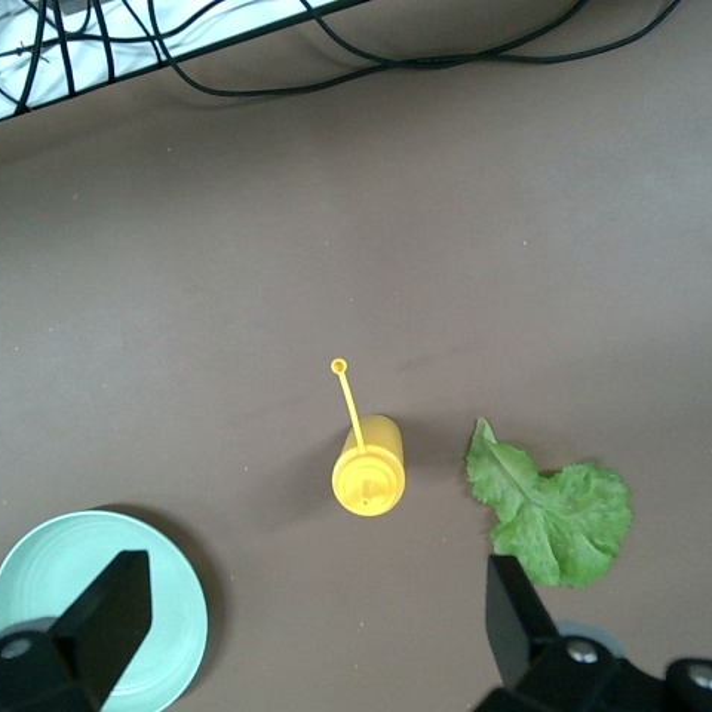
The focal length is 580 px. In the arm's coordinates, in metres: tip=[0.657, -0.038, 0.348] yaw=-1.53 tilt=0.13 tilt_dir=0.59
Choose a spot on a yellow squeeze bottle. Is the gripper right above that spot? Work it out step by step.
Yellow squeeze bottle: at (368, 467)
Where the gripper would land: (363, 446)
Gap right in the picture ≈ 0.004 m
Gap up in the picture ≈ -0.011 m
Picture right, in the arm's axes = (cos(yaw), sin(yaw)) = (cos(-1.53), sin(-1.53)) = (0.041, -0.999)
Picture up, in the arm's axes = (-sin(yaw), cos(yaw)) = (0.999, 0.041)
Move = gap right × picture right + gap up × picture up = 0.004 × (0.041, -0.999) + (-0.011) × (0.999, 0.041) = (-0.011, -0.004) m
Target = tip + move = (0.657, -0.038) + (-0.011, -0.004) = (0.646, -0.042) m
Length of the move = √((-0.011)² + (-0.004)²) = 0.012 m
Lined up (within 0.02 m)? 0.012 < 0.02, so yes
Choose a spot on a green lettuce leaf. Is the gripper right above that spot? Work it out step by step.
Green lettuce leaf: at (562, 525)
Where the gripper would land: (363, 446)
Gap right in the picture ≈ 0.164 m
Gap up in the picture ≈ -0.092 m
Picture right, in the arm's axes = (cos(yaw), sin(yaw)) = (cos(-1.53), sin(-1.53)) = (0.041, -0.999)
Picture up, in the arm's axes = (-sin(yaw), cos(yaw)) = (0.999, 0.041)
Move = gap right × picture right + gap up × picture up = 0.164 × (0.041, -0.999) + (-0.092) × (0.999, 0.041) = (-0.085, -0.168) m
Target = tip + move = (0.657, -0.038) + (-0.085, -0.168) = (0.572, -0.206) m
Length of the move = √((-0.085)² + (-0.168)²) = 0.188 m
Lined up (within 0.02 m)? 0.188 ≥ 0.02, so no
